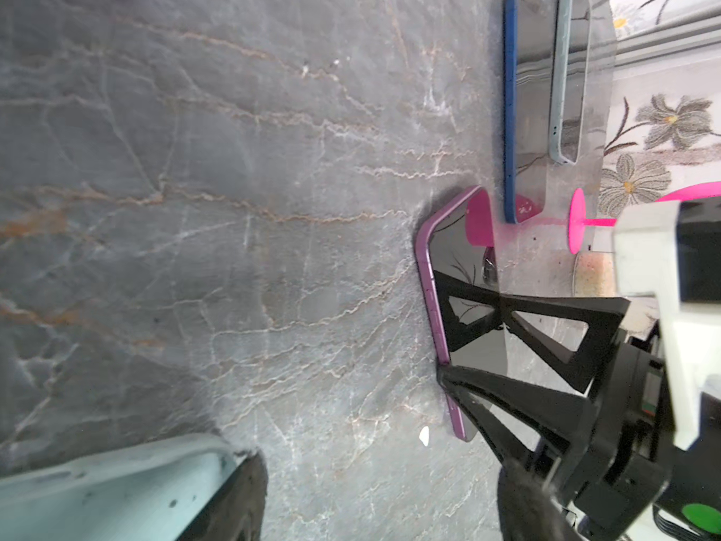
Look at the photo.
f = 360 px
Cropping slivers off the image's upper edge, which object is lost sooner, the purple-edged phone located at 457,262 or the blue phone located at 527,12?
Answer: the blue phone
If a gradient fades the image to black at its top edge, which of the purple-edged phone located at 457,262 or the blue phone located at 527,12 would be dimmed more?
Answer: the blue phone
